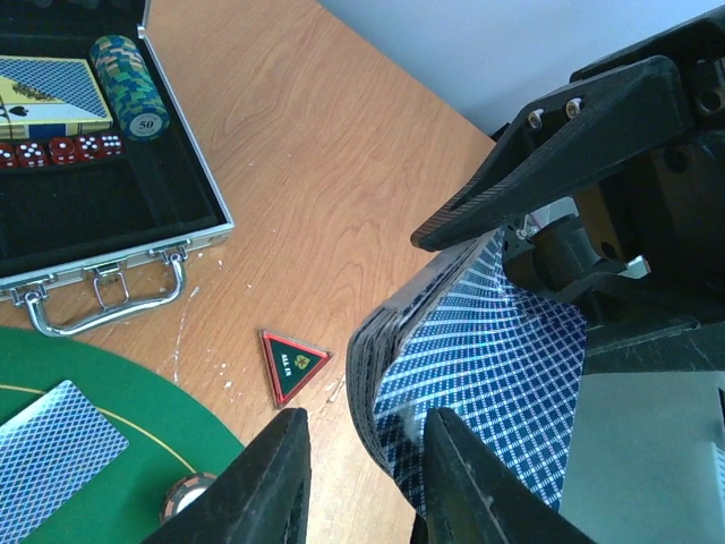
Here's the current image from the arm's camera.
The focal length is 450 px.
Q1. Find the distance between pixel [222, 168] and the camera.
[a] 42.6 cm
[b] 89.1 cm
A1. [a] 42.6 cm

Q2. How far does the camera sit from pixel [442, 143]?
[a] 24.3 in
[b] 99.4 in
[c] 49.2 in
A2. [a] 24.3 in

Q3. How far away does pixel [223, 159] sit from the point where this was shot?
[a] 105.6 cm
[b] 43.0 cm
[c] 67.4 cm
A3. [b] 43.0 cm

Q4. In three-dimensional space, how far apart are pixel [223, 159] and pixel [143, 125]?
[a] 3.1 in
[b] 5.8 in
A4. [a] 3.1 in

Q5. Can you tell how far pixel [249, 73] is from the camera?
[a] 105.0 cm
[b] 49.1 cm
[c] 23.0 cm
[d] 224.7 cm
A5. [b] 49.1 cm

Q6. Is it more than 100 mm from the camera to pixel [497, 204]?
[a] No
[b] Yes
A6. [b] Yes

